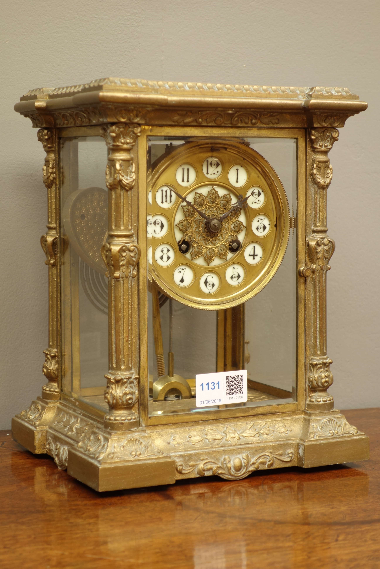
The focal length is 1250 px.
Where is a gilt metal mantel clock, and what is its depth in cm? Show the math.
Location: (185, 280)
Edge pixels: (183, 477), (188, 84)
Apparent size = sqrt((188 - 183)^2 + (477 - 84)^2) = 393 px
Actual size ≈ 31.0 cm
Distance = focal length * actual size / apparent size = 1250 * 31.0 / 393 = 98.6 cm
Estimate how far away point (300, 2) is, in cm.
119.6
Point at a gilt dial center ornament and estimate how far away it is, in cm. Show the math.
Location: (212, 228)
Edge pixels: (207, 264), (214, 187)
Apparent size = sqrt((214 - 207)^2 + (264 - 187)^2) = 77 px
Actual size ≈ 6.1 cm
Distance = focal length * actual size / apparent size = 1250 * 6.1 / 77 = 99.0 cm
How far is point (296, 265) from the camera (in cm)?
100.3
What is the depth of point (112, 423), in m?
0.945
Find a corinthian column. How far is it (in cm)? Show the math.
Location: (121, 279)
Edge pixels: (121, 124), (123, 429)
Apparent size = sqrt((123 - 121)^2 + (429 - 124)^2) = 305 px
Actual size ≈ 23.0 cm
Distance = focal length * actual size / apparent size = 1250 * 23.0 / 305 = 94.3 cm
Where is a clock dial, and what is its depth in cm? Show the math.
Location: (214, 224)
Edge pixels: (210, 309), (216, 139)
Apparent size = sqrt((216 - 210)^2 + (309 - 139)^2) = 170 px
Actual size ≈ 13.5 cm
Distance = focal length * actual size / apparent size = 1250 * 13.5 / 170 = 99.3 cm
